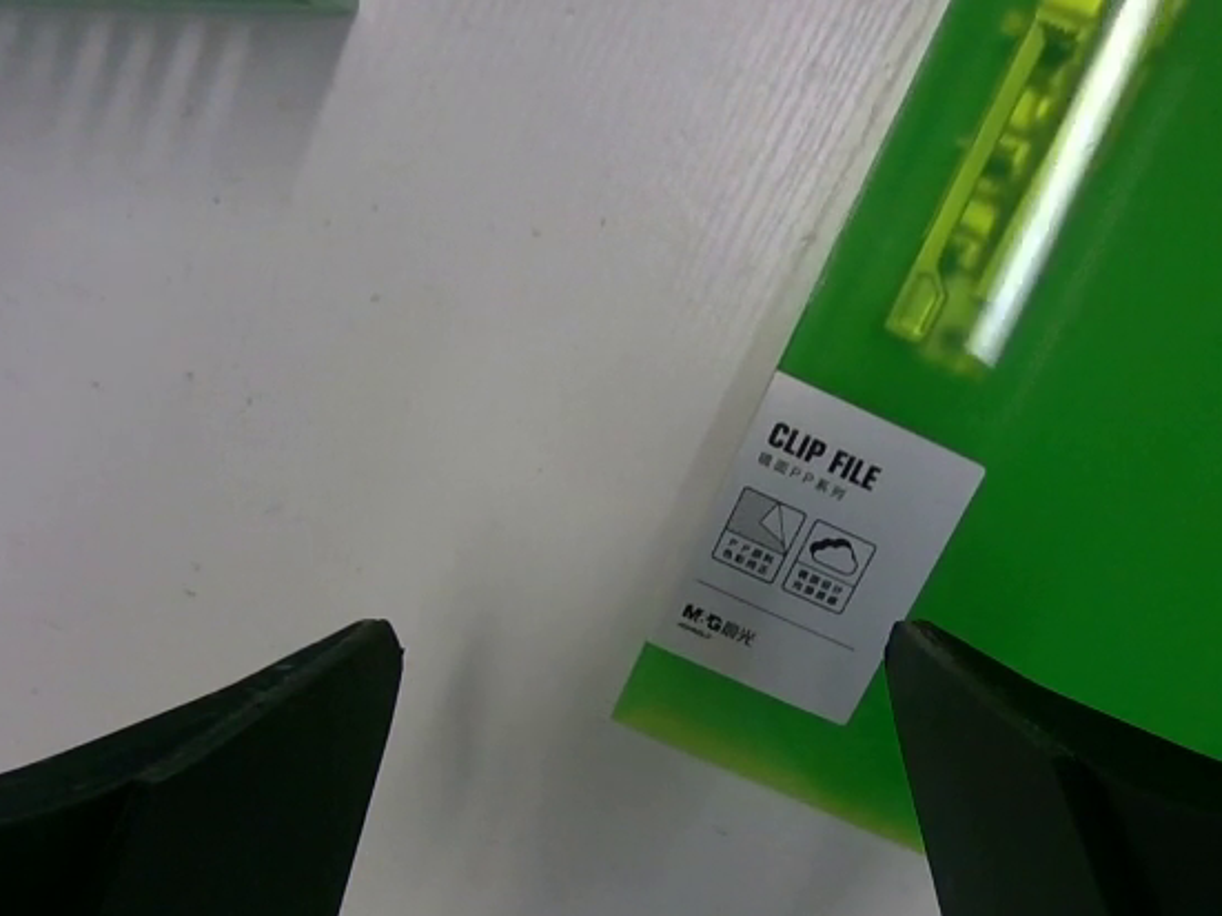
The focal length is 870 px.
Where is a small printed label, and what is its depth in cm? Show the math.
Position in the image: (837, 511)
Endpoints: (756, 686), (881, 419)
Span in pixels = sqrt((881 - 756)**2 + (686 - 419)**2) = 295 px
Real span ~ 7.4 cm
Distance from the camera = focal length * real span / span in pixels = 870 * 7.4 / 295 = 21.8 cm
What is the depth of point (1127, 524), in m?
0.201
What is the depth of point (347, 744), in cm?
12.7
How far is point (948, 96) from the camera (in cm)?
18.5
